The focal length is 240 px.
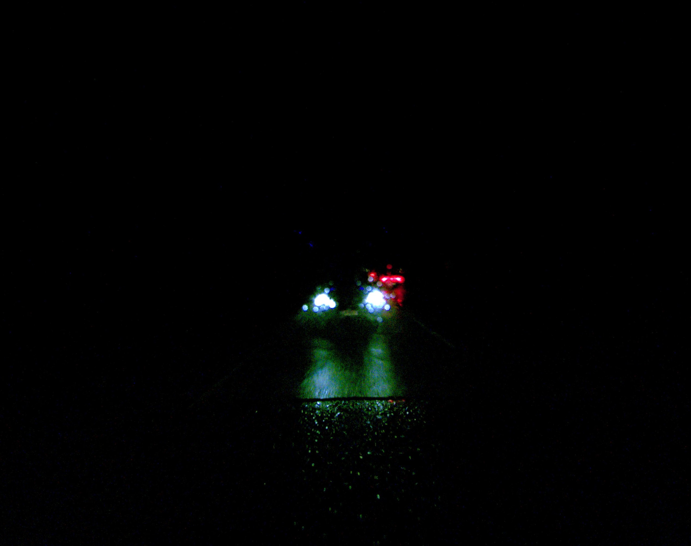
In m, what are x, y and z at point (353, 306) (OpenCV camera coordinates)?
(0.18, 0.81, 6.39)

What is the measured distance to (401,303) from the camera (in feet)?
41.4

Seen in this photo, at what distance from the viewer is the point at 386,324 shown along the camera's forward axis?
7624mm

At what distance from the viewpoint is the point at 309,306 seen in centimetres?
1162

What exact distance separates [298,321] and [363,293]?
279 centimetres

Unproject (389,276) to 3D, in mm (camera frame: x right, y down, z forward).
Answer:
(3562, 95, 20212)

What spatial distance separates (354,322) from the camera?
640cm

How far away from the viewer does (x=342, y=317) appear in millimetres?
6328

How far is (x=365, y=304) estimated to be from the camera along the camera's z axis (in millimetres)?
6422

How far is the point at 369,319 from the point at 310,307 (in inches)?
205

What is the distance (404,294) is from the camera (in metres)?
16.5

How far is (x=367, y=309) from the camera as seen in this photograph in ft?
20.9

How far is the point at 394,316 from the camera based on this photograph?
8936 mm

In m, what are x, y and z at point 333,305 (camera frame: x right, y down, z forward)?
(-0.35, 0.78, 6.41)
